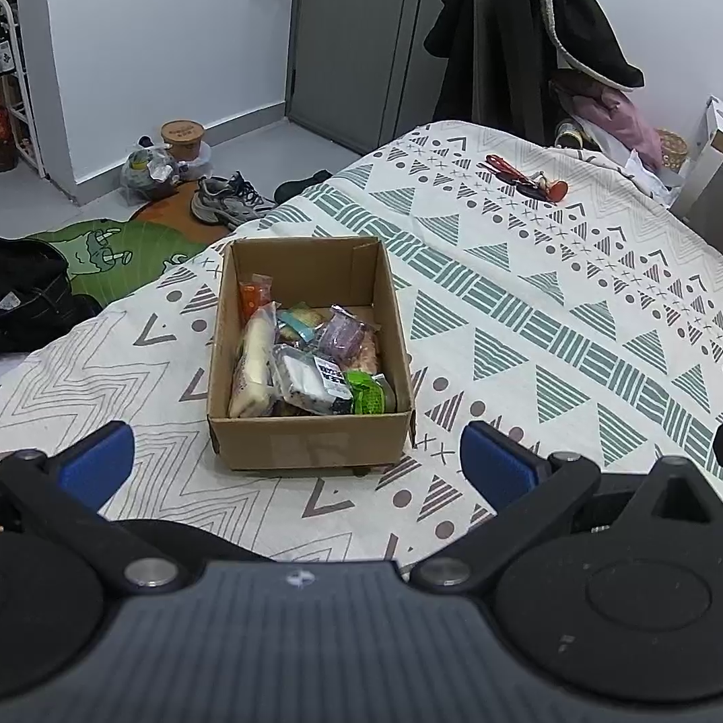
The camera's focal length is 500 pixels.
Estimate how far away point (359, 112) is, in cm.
166.1
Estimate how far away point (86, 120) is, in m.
1.272
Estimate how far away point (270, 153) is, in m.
1.690
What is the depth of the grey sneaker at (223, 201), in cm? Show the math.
Actual size ~ 20.1 cm
Opposite edges: (190, 206), (262, 196)
Apparent size = sqrt((262 - 190)**2 + (206 - 196)**2) = 73 px
Depth = focal length * actual size / apparent size = 500 * 20.1 / 73 = 137.7 cm
